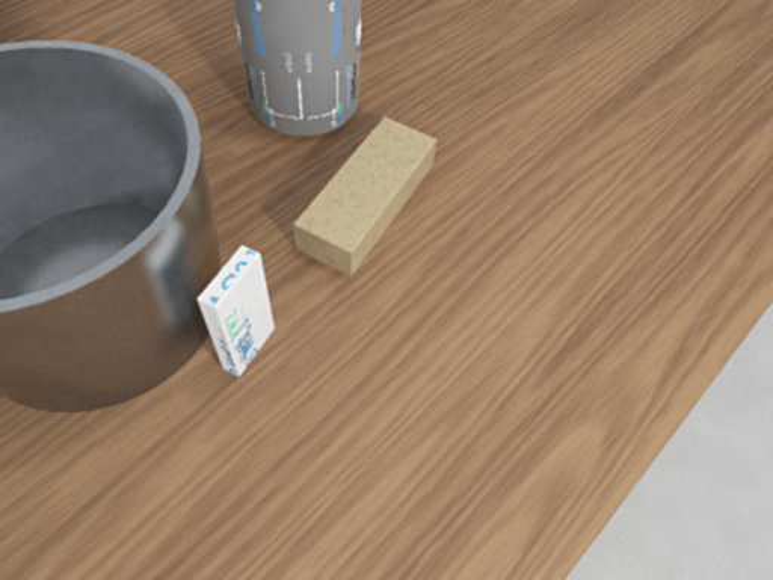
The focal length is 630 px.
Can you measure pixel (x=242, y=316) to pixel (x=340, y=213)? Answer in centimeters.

8.1 cm

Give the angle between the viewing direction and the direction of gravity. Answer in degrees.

33°

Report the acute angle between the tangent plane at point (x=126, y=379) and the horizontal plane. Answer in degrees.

85°

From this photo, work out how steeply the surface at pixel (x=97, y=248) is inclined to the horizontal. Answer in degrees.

0°

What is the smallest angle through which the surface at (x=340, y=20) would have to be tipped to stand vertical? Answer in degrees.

0°

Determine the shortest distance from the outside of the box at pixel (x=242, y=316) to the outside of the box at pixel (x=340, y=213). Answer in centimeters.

4.4 cm

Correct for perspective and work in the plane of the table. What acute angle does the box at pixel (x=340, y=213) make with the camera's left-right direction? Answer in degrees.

60°

